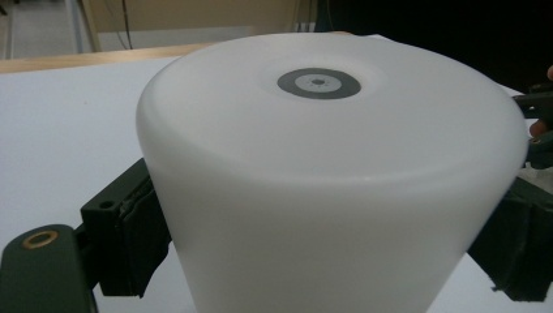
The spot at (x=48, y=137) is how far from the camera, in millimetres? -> 224 millimetres
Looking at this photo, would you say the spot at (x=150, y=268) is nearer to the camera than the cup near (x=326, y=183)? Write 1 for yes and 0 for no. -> 0
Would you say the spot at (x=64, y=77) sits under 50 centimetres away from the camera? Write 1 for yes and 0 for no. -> 1
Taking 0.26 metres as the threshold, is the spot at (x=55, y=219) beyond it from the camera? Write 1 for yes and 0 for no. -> 0
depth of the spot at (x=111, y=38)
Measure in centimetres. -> 145.1 centimetres
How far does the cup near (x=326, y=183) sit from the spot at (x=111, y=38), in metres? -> 1.759 metres
